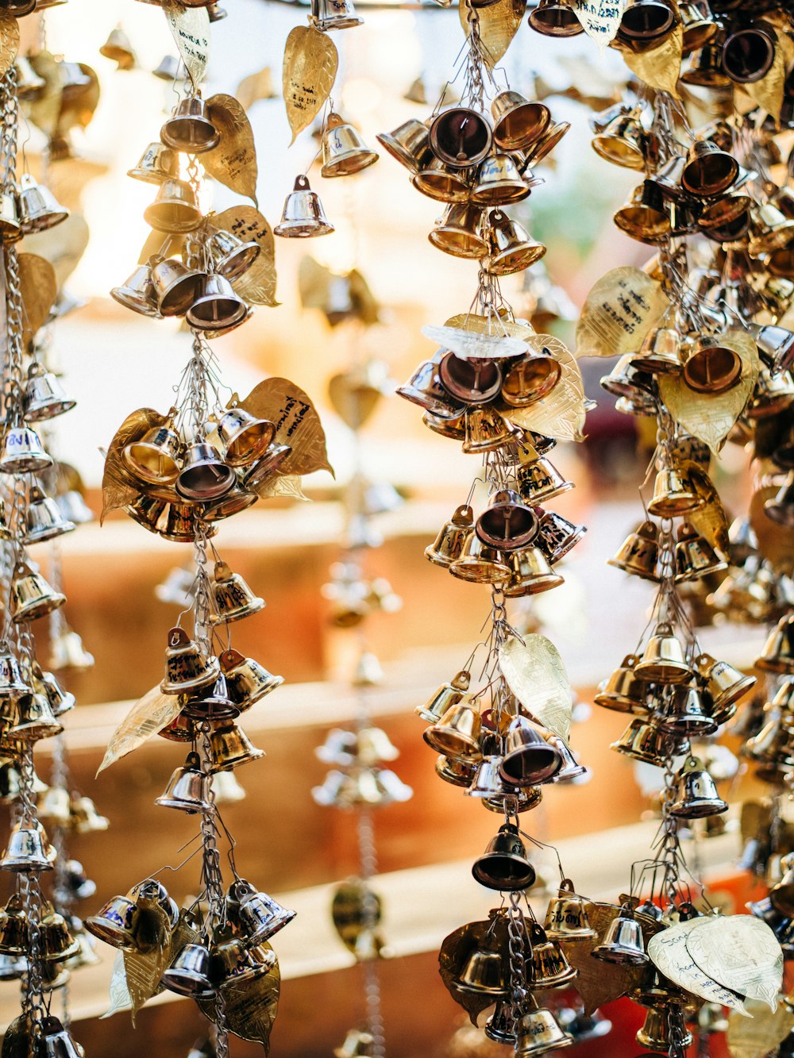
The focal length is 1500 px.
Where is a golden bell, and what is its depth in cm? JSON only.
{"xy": [510, 245], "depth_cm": 87.6}
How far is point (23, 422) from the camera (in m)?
0.946
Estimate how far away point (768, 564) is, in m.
1.185
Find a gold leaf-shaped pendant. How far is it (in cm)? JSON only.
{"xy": [307, 75], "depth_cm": 90.0}
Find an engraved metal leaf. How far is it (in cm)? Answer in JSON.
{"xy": [713, 405], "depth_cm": 92.6}
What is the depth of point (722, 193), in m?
0.925
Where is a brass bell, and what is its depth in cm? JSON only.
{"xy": [186, 664], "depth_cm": 85.2}
